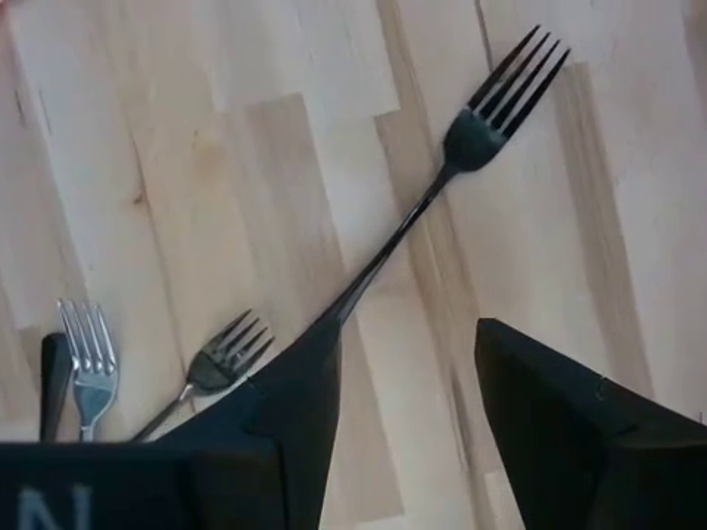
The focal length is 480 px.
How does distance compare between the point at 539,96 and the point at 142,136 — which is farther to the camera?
the point at 142,136

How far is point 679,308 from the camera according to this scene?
21.6 centimetres

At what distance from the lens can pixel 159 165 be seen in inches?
9.46

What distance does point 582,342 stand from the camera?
22.3 centimetres

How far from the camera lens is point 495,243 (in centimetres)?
22.4

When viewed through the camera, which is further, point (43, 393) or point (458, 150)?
point (43, 393)

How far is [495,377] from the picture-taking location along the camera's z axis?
3.75 inches

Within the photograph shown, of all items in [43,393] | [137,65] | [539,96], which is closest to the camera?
[539,96]

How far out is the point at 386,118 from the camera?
225 mm

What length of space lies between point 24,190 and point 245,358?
14.1 centimetres

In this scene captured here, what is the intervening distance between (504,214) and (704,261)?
94 millimetres

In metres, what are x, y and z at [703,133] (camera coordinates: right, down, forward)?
(0.158, -0.059, 0.208)

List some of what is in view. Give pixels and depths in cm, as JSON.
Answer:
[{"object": "black fork", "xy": [497, 102], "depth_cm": 21.6}, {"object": "small fork", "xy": [233, 349], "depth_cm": 24.4}, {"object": "silver fork", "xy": [87, 351], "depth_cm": 25.4}]

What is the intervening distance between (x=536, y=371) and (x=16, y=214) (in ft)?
0.886

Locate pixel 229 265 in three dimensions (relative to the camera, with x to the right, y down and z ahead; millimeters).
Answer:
(-61, 0, 241)

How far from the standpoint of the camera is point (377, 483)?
9.55 inches

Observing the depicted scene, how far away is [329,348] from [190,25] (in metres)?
0.206

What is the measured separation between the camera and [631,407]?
0.066 meters
